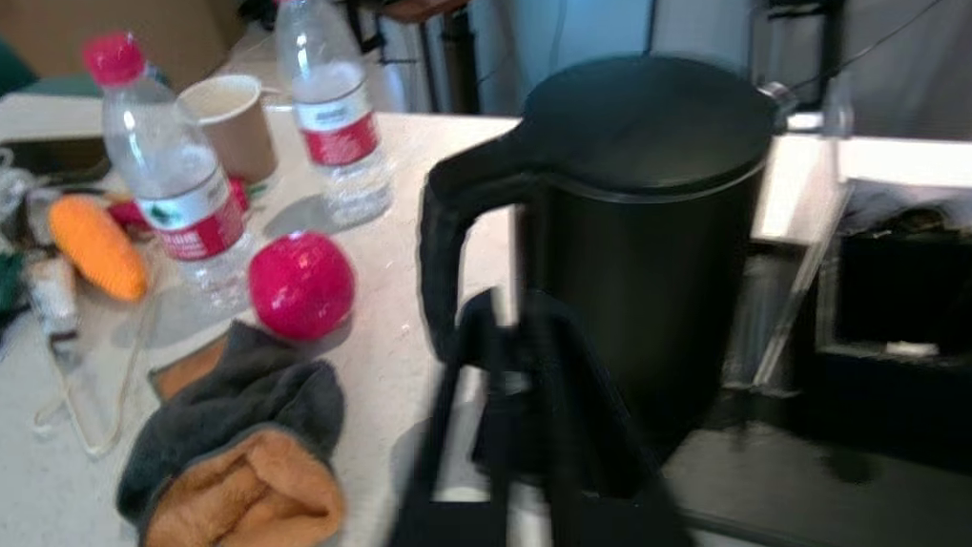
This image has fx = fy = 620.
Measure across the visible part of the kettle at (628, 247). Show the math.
True span ~ 16.2 cm
Edges: (421, 203), (742, 272)
Apparent span = sqrt((742 - 421)**2 + (272 - 203)**2) = 328 px
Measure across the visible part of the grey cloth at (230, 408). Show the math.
True span ~ 12.5 cm
Edges: (136, 439), (335, 375)
Apparent span = sqrt((335 - 136)**2 + (439 - 375)**2) = 209 px
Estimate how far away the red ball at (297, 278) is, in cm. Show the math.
True span ~ 7.5 cm
Edges: (278, 239), (326, 334)
Apparent span = sqrt((326 - 278)**2 + (334 - 239)**2) = 106 px
Distance from the camera = focal length * true span / apparent span = 620 * 7.5 / 106 = 43.9 cm
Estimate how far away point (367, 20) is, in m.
1.107
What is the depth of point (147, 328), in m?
0.503
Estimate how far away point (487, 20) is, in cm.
174.6
